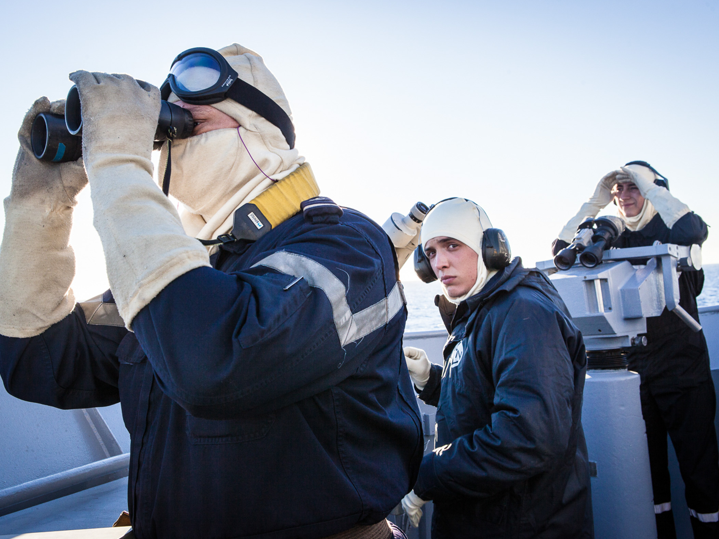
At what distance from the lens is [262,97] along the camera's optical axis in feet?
3.87

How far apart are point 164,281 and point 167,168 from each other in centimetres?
47

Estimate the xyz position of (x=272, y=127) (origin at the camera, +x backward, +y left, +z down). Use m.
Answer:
(-1.18, 0.18, -0.30)

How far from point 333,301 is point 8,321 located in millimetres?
747

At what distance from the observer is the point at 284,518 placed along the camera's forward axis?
0.88m

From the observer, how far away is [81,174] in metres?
1.16

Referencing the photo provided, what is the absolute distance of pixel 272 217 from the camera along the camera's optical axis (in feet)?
3.45

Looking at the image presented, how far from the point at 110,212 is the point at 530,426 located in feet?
4.28

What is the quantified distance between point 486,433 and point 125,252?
4.19 feet

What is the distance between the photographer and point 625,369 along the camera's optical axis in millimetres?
2503

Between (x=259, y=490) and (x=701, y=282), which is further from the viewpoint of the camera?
(x=701, y=282)

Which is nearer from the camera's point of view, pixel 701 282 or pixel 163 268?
pixel 163 268

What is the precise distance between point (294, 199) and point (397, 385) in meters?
0.42

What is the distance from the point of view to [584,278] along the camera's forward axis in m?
2.57

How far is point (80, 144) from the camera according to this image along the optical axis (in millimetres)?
1087

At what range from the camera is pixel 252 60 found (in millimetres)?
1232

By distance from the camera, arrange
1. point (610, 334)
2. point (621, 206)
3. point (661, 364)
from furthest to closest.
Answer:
point (621, 206)
point (661, 364)
point (610, 334)

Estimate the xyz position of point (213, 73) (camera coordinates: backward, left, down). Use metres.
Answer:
(-1.13, 0.29, -0.40)

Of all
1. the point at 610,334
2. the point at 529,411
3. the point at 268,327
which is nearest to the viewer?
the point at 268,327

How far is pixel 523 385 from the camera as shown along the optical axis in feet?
5.52

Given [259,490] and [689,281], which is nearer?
[259,490]

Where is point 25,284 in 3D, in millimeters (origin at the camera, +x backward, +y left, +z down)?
(-1128, 679, 30)

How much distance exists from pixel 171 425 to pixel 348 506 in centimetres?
32
